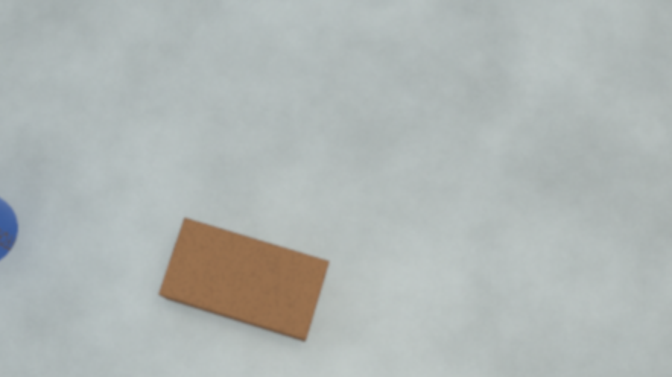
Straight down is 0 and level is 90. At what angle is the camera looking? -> 14 degrees
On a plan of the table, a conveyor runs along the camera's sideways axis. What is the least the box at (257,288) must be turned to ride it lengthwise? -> 16 degrees
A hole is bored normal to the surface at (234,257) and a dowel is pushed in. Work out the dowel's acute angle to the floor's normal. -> 0 degrees
